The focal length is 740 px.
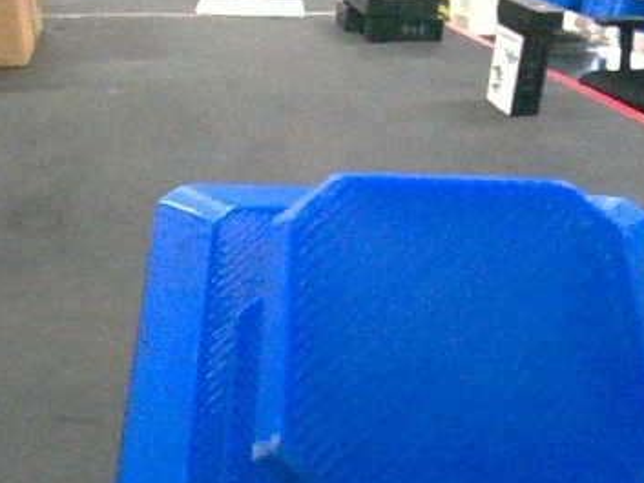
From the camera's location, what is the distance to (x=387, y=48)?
1260 mm

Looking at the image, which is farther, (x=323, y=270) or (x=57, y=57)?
(x=57, y=57)

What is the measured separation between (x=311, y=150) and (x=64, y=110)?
0.32 metres

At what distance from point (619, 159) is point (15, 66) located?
80.7 cm

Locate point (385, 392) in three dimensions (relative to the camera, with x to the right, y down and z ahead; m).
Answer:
(0.005, 0.013, 0.063)

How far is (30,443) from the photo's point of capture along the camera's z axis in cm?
38.8

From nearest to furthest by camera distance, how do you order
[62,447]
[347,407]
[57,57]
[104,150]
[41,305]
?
1. [347,407]
2. [62,447]
3. [41,305]
4. [104,150]
5. [57,57]

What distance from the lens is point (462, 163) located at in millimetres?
809

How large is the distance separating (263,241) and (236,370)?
0.01m

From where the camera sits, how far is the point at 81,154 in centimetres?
77.2

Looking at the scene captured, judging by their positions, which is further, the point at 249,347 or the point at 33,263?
the point at 33,263

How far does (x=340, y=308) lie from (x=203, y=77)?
3.356 feet

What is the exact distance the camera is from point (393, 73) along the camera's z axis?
1117 mm

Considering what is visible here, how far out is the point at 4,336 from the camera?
0.47m

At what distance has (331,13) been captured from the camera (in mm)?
1503

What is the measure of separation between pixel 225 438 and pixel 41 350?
434 mm

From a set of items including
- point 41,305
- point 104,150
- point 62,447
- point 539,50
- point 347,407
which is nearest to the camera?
point 347,407

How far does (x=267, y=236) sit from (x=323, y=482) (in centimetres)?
2.5

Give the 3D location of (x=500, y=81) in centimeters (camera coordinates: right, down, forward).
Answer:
(23.2, -20.8, 98.2)

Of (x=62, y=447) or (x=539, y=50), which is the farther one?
(x=539, y=50)

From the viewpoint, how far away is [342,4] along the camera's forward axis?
4.594 ft

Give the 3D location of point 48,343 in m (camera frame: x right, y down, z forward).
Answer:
(-0.178, 0.067, 0.471)

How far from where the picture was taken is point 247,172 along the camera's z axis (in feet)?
2.48
